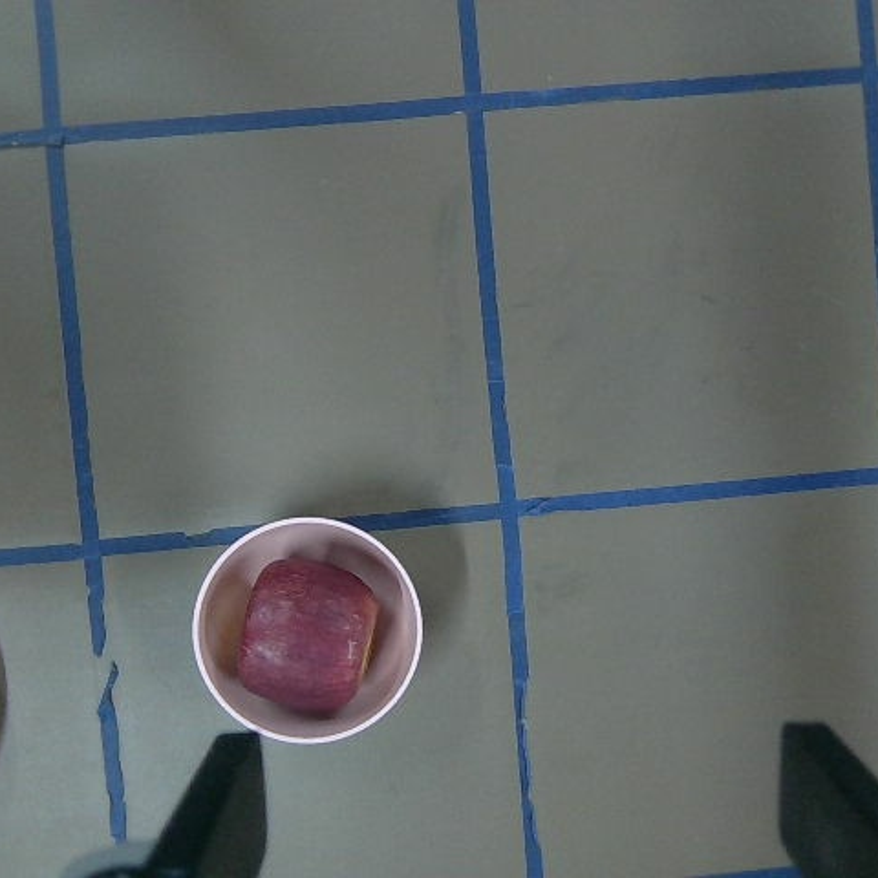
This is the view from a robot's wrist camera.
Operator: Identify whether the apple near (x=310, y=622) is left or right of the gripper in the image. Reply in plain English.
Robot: To center on the apple near (x=310, y=622), the arm must translate left.
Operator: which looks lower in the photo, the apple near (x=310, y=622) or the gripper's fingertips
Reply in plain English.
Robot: The gripper's fingertips are lower in the photo.
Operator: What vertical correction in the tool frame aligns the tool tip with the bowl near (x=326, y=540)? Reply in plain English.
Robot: The gripper's vertical error to the bowl near (x=326, y=540), expressed in its own frame, is 3.0 cm down.
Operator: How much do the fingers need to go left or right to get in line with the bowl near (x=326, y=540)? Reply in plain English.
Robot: The off-center distance of the bowl near (x=326, y=540) from the gripper centerline is 8.6 cm left.
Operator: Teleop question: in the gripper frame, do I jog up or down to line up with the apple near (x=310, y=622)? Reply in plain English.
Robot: To aim directly at the apple near (x=310, y=622), the end effector must shift, in its own frame, down.
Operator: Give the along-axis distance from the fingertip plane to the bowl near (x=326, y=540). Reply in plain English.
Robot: Counting only the direction the gripper points, the bowl near (x=326, y=540) is ahead of the jaw tips by 31.3 cm.
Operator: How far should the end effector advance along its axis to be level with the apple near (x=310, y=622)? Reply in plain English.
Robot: Only counting the approach direction, the apple near (x=310, y=622) is forward of the fingertip plane by 28.0 cm.
